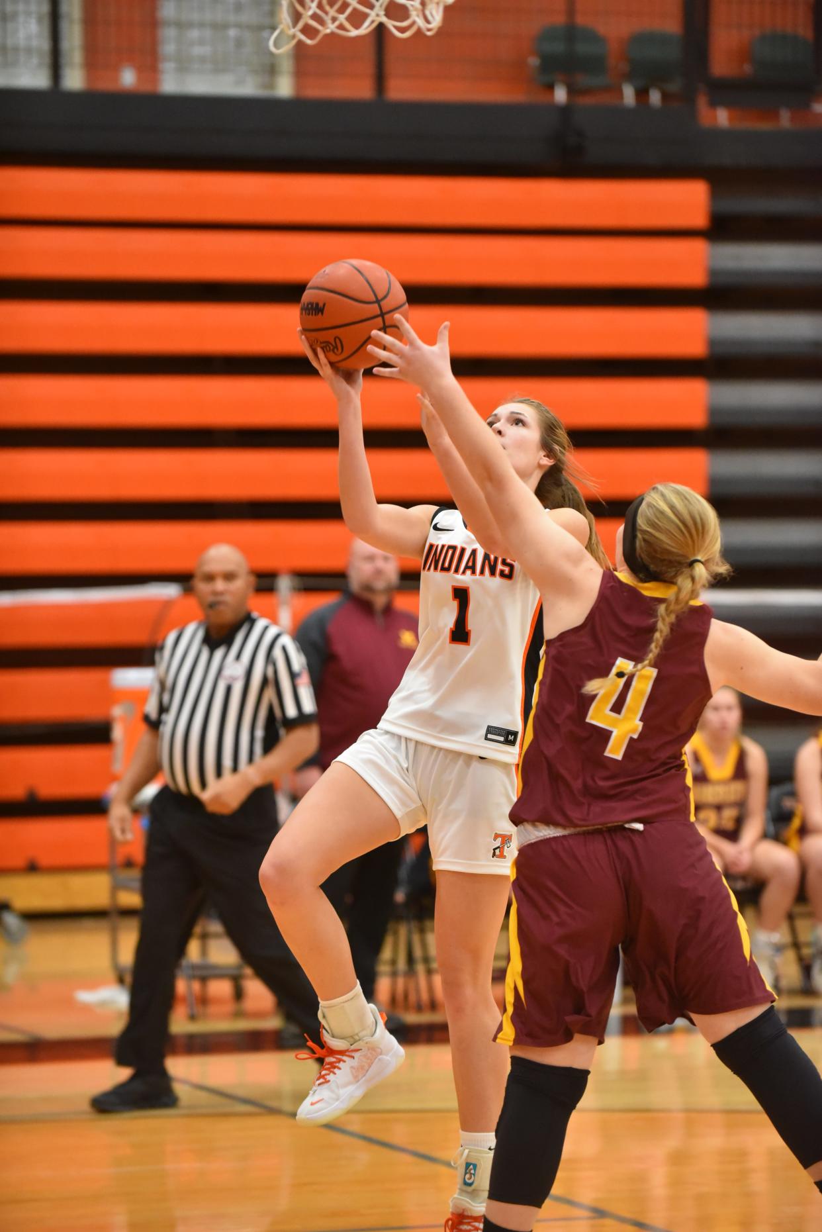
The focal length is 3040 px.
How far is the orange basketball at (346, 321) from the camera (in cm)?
703.1
